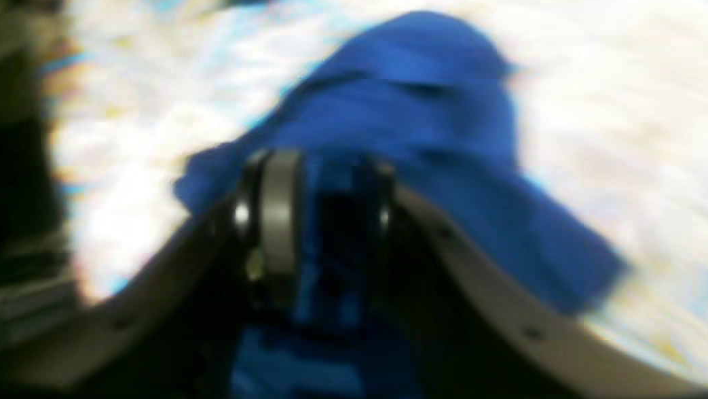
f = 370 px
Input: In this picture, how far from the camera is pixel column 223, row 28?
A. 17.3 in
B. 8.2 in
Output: B
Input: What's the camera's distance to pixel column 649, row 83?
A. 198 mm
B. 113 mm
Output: A
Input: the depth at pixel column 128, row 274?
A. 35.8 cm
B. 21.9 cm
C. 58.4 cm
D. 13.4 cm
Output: B
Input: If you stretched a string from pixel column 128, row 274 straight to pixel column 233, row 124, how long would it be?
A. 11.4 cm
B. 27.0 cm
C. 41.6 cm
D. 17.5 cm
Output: A
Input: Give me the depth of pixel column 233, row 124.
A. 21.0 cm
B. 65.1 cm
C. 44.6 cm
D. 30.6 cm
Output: A
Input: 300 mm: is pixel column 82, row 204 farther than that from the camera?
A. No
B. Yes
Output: A
